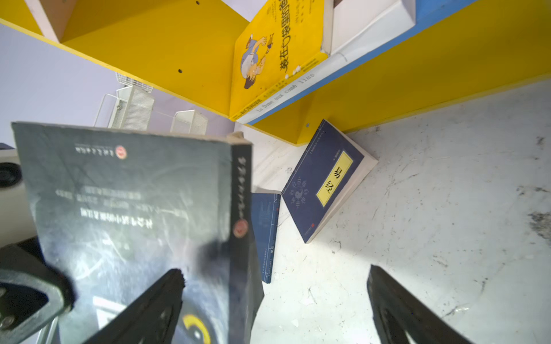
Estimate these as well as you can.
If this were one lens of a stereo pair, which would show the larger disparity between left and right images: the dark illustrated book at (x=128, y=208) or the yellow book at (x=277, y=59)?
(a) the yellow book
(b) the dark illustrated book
(b) the dark illustrated book
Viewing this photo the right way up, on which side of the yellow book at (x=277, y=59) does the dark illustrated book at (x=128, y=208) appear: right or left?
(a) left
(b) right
(a) left
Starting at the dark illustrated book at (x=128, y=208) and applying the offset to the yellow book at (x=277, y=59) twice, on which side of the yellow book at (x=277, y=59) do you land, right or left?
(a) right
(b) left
(a) right
